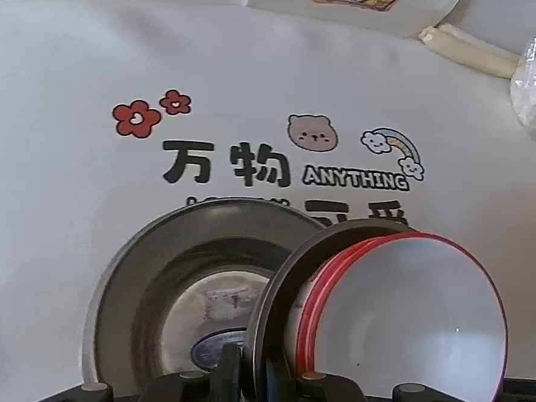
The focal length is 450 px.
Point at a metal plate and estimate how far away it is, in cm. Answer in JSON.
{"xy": [189, 278], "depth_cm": 24.2}
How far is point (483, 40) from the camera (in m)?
0.409
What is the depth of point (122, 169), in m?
0.268
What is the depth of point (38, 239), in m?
0.237
